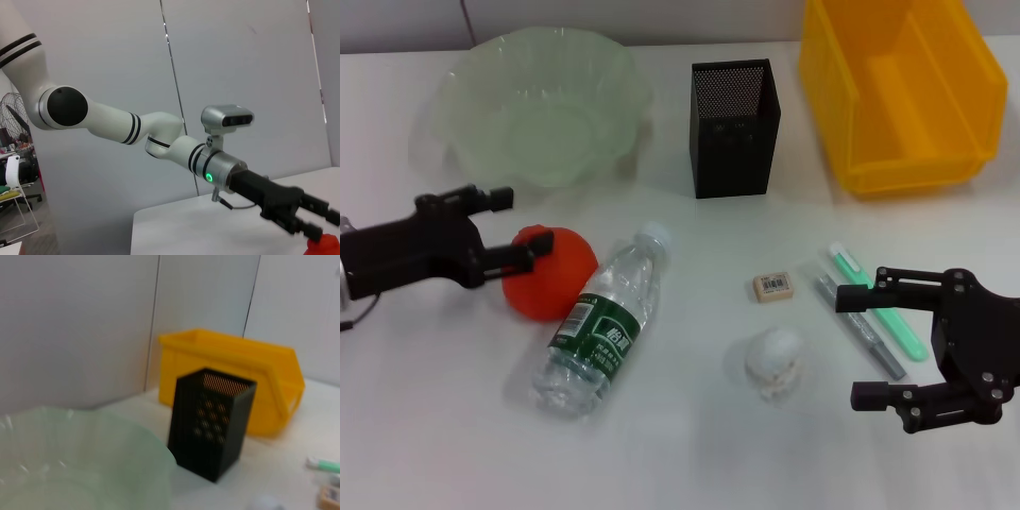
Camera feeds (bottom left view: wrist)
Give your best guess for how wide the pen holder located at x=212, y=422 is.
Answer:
94 mm
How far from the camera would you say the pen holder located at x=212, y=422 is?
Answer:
347 mm
